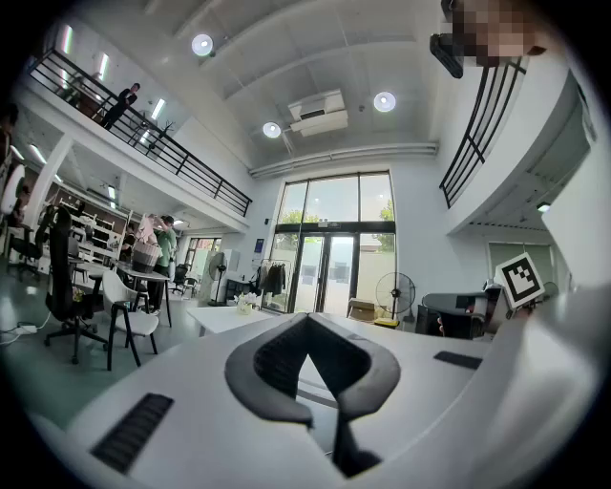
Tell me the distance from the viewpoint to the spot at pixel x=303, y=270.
~394 cm.
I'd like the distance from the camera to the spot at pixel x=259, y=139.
~454 cm.
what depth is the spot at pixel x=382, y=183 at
~373 cm.
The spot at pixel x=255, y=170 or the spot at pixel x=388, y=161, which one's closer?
The spot at pixel x=388, y=161.
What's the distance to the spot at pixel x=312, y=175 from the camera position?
~455 cm.
